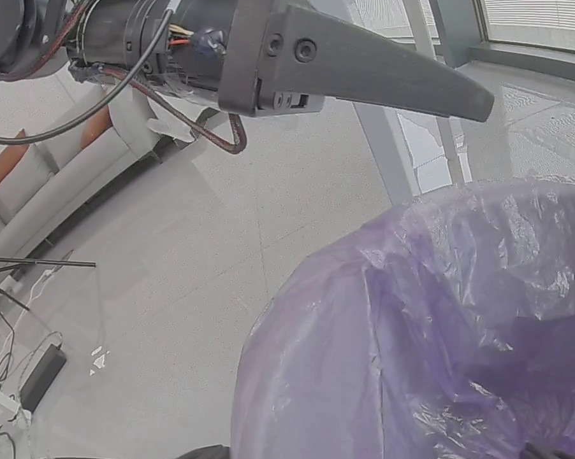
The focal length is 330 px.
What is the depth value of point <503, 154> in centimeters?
That's 52.1 cm.
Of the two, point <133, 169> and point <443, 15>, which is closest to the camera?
Point <443, 15> is the nearer one.
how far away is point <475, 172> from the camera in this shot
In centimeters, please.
Roughly 52.2 cm from the viewpoint.
